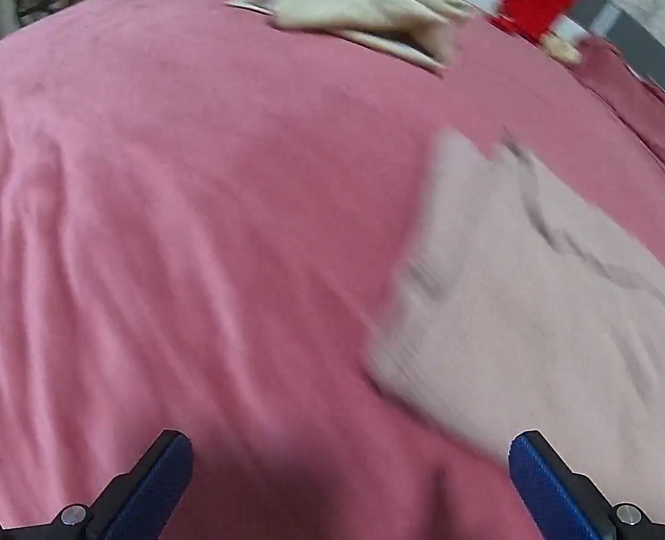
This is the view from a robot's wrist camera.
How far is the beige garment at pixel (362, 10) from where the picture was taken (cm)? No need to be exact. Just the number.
38
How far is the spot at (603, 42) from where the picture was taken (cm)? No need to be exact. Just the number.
105
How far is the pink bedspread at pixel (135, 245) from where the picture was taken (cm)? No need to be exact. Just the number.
17
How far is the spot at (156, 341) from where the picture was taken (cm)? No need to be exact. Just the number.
15
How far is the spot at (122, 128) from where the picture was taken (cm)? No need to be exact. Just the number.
22
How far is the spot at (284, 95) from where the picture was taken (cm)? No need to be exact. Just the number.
29
